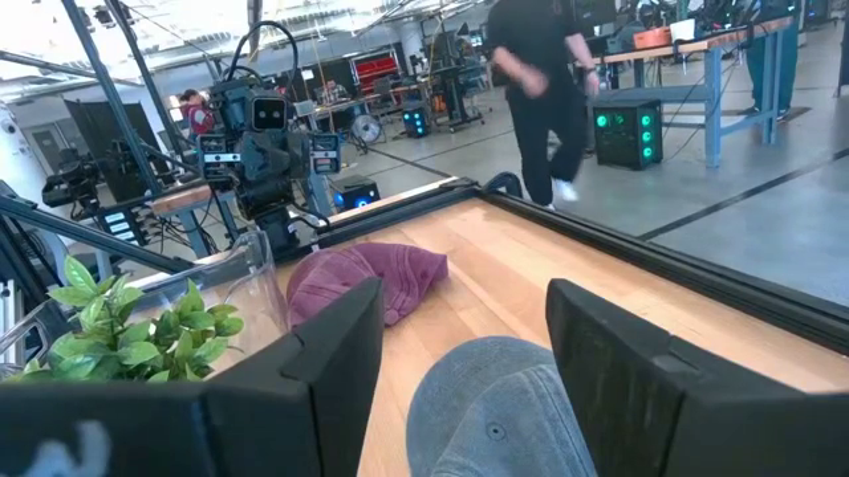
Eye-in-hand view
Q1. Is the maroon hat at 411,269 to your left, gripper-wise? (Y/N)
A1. Y

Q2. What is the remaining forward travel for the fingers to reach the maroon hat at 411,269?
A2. about 36.8 centimeters

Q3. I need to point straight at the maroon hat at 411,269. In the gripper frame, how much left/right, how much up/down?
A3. left by 2.5 centimeters; down by 15.6 centimeters

